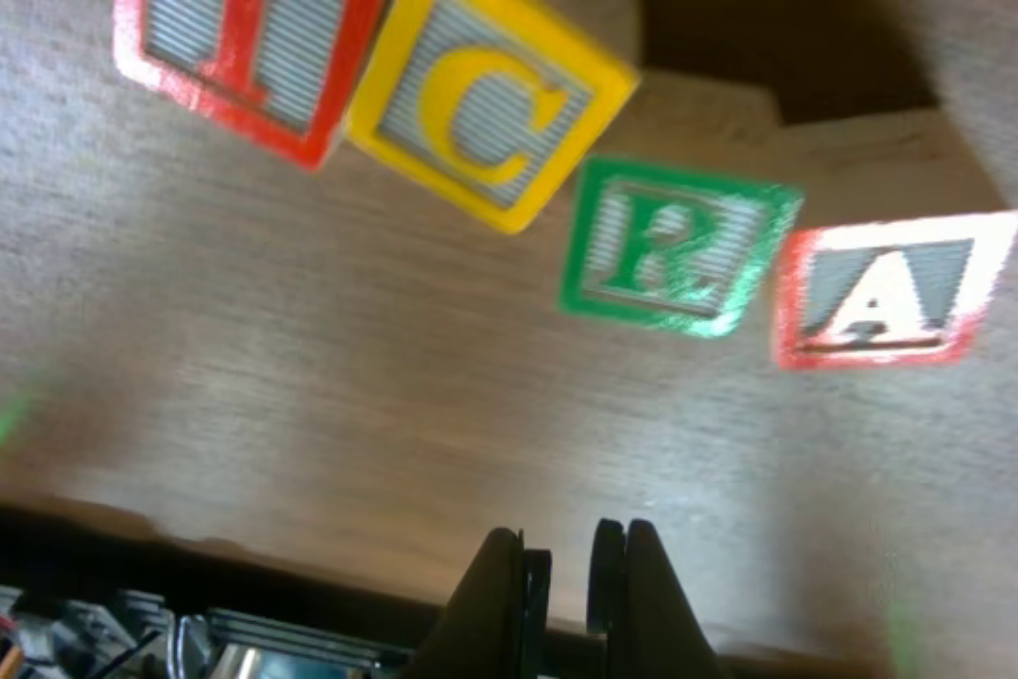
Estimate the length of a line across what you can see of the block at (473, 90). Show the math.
True span ≈ 2.9 cm
Edge pixels: (381, 36), (581, 153)
Span in the image = sqrt((581 - 381)^2 + (153 - 36)^2) = 232 px
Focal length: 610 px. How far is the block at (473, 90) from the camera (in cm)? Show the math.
Distance = focal length * true span / span in the image = 610 * 2.9 / 232 = 7.6 cm
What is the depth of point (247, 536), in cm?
26.8
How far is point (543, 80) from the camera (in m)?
0.077
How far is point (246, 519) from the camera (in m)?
0.256
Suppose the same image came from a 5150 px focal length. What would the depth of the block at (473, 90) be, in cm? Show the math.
Distance = focal length * true span / span in the image = 5150 * 2.9 / 232 = 64.4 cm
